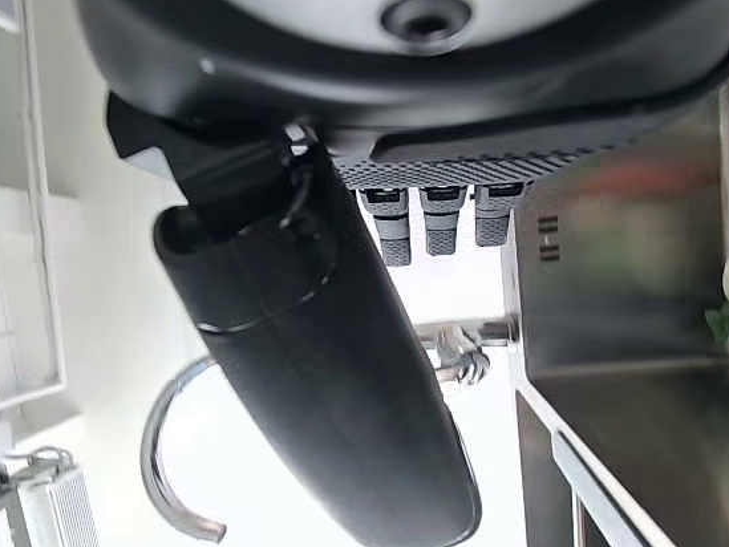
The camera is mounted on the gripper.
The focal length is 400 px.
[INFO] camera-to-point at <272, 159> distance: 5.4 cm
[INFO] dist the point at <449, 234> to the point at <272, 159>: 13.1 cm
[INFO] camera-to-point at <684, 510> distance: 20.4 cm
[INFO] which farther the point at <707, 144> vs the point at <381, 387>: the point at <707, 144>
